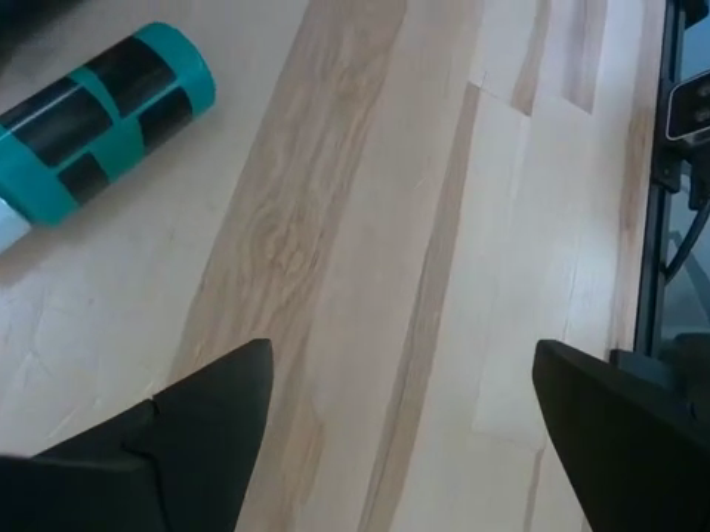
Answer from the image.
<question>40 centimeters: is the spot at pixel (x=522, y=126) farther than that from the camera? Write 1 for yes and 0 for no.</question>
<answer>0</answer>
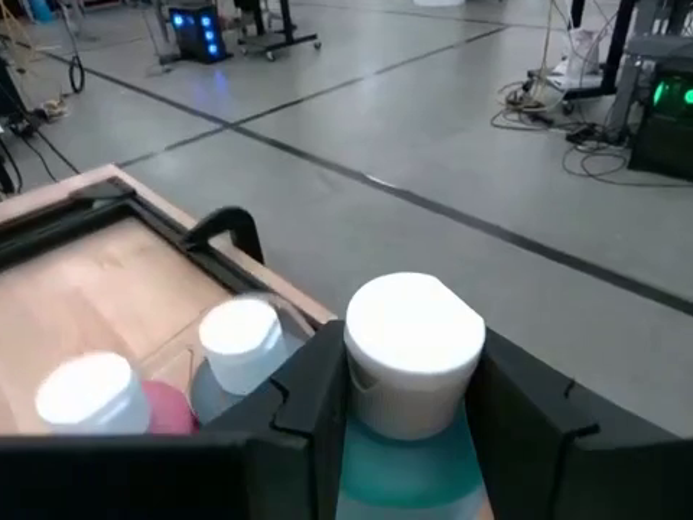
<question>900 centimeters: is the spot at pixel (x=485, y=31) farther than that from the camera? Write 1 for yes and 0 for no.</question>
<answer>0</answer>
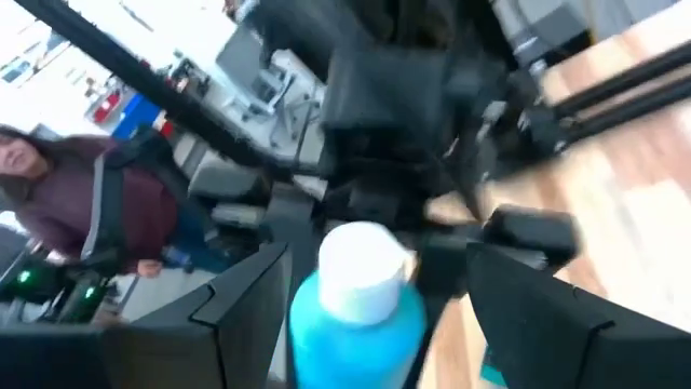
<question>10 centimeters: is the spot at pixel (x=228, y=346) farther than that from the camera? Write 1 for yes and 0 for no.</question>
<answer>0</answer>
